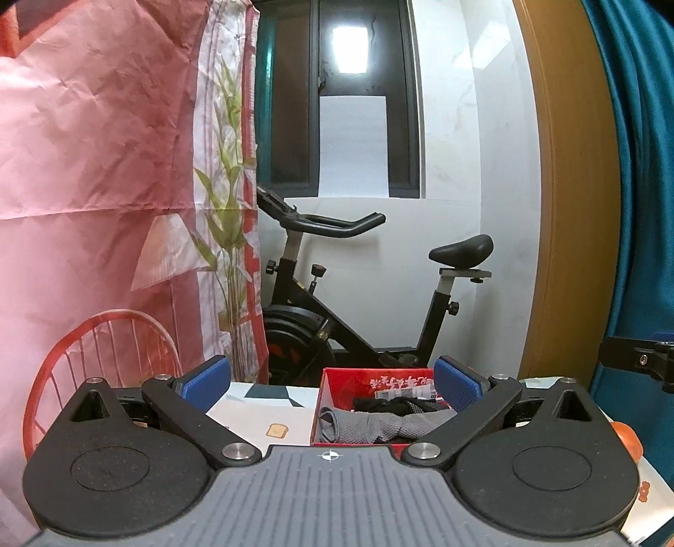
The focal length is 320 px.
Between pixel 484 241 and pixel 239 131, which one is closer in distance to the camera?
pixel 239 131

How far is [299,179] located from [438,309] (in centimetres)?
89.7

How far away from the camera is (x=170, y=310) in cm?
53.2

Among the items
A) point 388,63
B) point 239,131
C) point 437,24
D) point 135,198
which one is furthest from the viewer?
point 388,63

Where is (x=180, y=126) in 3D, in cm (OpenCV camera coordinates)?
(-29.2, -30.4, 50.7)

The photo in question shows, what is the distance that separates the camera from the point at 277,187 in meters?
1.467

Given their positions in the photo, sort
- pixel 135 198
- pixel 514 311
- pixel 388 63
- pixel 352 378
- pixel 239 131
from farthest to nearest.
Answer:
1. pixel 388 63
2. pixel 514 311
3. pixel 239 131
4. pixel 352 378
5. pixel 135 198

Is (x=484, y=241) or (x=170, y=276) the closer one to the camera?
(x=170, y=276)

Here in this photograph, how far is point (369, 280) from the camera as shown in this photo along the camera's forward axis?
1.382 metres

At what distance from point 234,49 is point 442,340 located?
1.448 m

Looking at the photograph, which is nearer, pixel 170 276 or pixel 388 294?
pixel 170 276

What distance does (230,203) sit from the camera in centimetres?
77.4

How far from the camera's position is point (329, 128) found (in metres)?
1.394

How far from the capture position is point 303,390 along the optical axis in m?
0.744

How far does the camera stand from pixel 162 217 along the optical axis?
49.2 cm

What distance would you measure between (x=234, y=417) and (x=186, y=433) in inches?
24.97

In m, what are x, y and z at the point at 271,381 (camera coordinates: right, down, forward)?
(-0.234, 0.390, 1.194)

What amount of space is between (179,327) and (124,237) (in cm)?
23.2

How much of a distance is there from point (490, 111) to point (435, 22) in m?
0.580

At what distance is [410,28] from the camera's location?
3.683 feet

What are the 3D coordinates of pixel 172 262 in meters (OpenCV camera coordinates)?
(-0.294, -0.037, 0.530)

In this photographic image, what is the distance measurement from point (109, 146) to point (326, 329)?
3.071 ft

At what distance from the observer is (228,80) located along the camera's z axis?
2.219 feet
